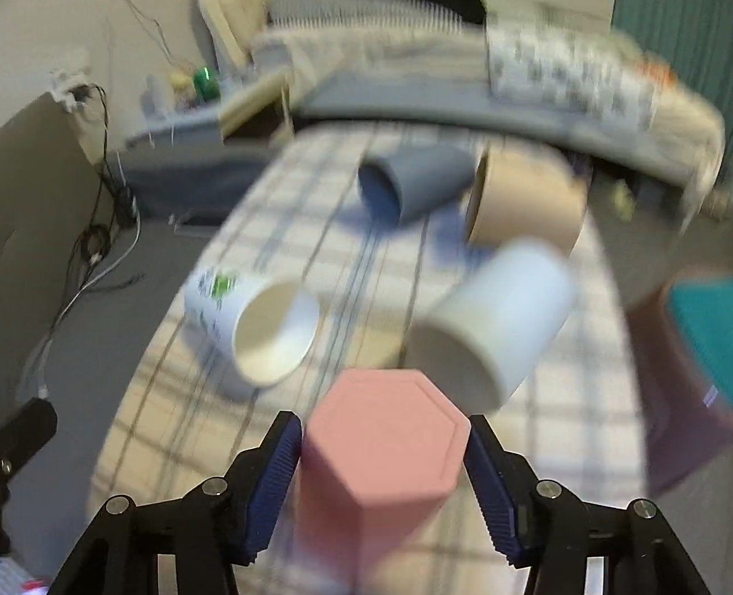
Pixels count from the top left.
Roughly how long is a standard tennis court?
About 24 metres
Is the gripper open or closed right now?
Partly open, around a pink object
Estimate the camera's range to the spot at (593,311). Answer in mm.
250
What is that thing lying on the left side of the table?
It is a white cup with a green print, lying on its side.
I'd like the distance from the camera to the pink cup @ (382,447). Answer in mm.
97
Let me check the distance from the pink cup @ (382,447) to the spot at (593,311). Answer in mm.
245
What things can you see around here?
Cups, a checked tablecloth, cables, a bed and a bin-like container
